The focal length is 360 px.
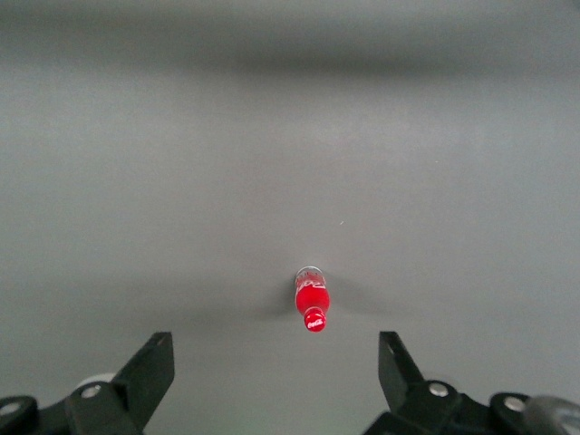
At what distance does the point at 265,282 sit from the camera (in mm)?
638

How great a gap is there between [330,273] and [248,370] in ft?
0.78

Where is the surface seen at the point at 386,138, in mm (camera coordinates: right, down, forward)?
(153, -129, 606)

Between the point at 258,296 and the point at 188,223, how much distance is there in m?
0.18

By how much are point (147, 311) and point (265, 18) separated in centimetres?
53.8

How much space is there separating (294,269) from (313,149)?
21.2 centimetres

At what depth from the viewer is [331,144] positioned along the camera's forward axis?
60.7 centimetres

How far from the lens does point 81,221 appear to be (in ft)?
2.04

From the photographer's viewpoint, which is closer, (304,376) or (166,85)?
(166,85)

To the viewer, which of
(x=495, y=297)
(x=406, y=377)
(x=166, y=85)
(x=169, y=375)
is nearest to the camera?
(x=406, y=377)

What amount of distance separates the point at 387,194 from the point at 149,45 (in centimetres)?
46.0

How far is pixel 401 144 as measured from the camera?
607 mm

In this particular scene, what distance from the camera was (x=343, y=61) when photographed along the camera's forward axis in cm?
59.1

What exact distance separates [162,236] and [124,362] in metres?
0.27

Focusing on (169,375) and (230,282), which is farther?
(230,282)

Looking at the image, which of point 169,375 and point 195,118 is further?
point 195,118

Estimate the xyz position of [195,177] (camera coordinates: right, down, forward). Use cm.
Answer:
(-17.1, -6.4, 61.2)

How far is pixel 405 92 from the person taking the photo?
597mm

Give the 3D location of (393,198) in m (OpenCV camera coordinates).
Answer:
(0.169, -0.029, 0.619)

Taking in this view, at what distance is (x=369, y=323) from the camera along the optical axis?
2.151 ft

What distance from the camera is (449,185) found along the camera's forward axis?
2.017 ft

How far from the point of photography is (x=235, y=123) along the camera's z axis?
602 millimetres

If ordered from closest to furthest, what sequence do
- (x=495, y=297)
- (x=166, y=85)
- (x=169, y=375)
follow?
(x=169, y=375)
(x=166, y=85)
(x=495, y=297)
